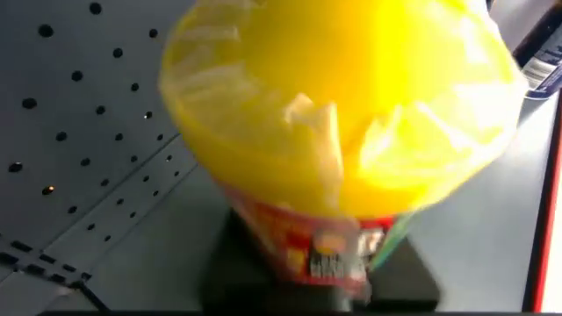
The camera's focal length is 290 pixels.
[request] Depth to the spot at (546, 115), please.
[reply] Around 334mm
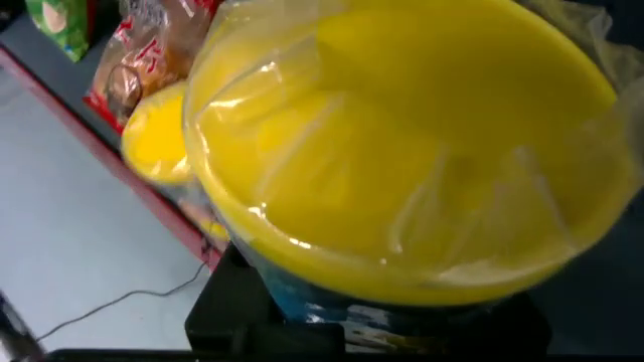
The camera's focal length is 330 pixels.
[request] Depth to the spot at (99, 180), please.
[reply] Around 1583mm
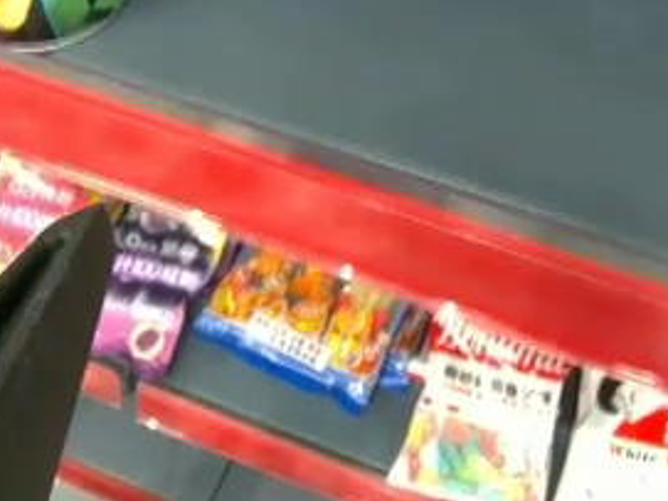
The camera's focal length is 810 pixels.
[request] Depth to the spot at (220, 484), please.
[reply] Around 1044mm
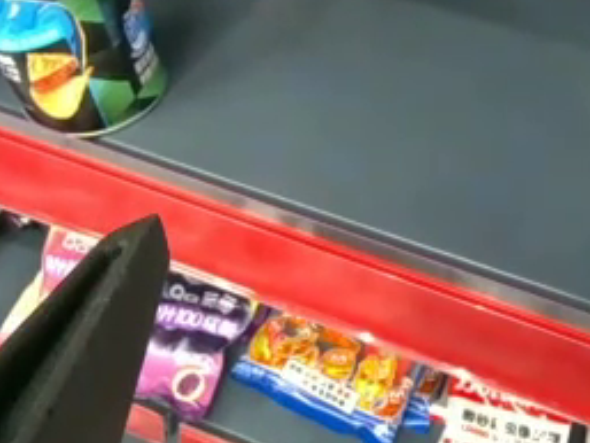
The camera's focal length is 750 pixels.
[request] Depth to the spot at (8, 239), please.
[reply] Around 860mm
